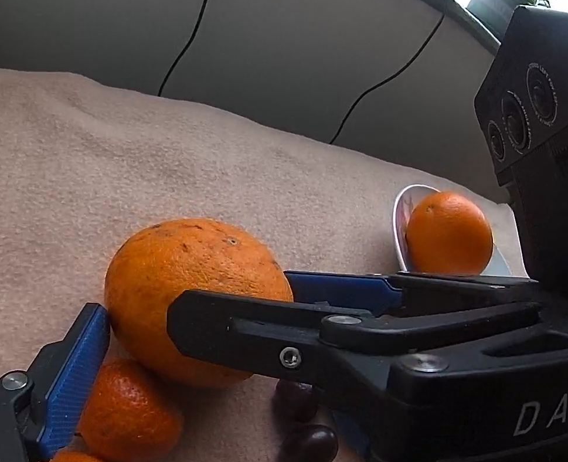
Prompt: So how far away from us is the point at x=164, y=91 in this picture?
Response: 372 millimetres

Prompt: What is the distance between the camera and the point at x=298, y=268?
Response: 210 millimetres

Prompt: Distance from camera: which is greater, the point at x=388, y=108 or the point at x=504, y=122?
Response: The point at x=388, y=108

Prompt: Which one's further back, the point at x=30, y=420 or the point at x=197, y=292?
Response: The point at x=197, y=292

